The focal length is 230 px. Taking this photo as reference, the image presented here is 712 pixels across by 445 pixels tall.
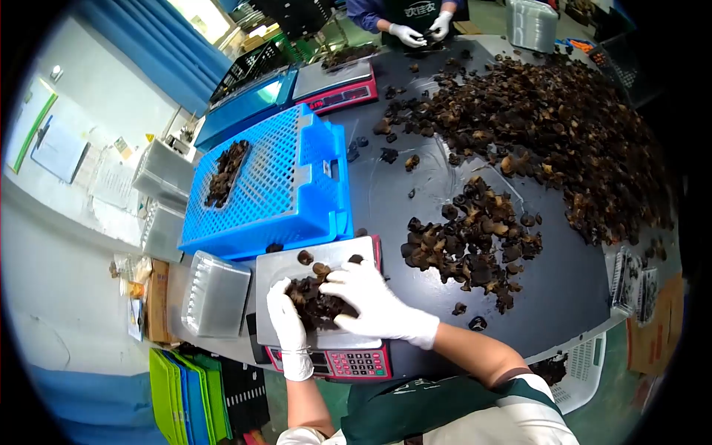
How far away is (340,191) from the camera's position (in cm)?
59.6

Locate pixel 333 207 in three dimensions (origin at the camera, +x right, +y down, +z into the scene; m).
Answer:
(-0.034, -0.045, 0.561)

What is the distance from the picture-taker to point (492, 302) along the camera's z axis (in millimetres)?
398

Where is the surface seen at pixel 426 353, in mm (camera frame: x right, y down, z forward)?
(162, 263, 394)

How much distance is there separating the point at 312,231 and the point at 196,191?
0.445 metres

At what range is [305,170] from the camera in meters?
0.484

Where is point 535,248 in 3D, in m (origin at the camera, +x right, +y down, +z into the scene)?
(0.417, 0.049, 0.377)

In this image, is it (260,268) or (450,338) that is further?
(260,268)

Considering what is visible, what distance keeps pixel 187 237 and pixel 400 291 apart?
63.0 centimetres

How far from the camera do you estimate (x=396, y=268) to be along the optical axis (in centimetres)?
50.9

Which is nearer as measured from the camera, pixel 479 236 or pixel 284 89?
pixel 479 236

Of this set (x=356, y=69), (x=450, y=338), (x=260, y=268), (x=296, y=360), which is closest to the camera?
(x=450, y=338)

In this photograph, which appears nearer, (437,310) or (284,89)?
(437,310)

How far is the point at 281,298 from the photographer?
1.206 feet

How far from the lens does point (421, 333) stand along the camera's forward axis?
11.39 inches

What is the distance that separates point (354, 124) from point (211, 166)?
50.1 centimetres

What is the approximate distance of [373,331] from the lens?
0.993 ft

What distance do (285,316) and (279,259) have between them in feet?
0.599

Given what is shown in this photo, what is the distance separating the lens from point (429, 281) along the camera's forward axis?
1.542 ft

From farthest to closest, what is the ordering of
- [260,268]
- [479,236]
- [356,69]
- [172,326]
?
[172,326]
[356,69]
[260,268]
[479,236]

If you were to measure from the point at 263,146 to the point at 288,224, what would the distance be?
241 mm

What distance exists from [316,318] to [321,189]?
10.88 inches

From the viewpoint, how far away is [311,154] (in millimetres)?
561
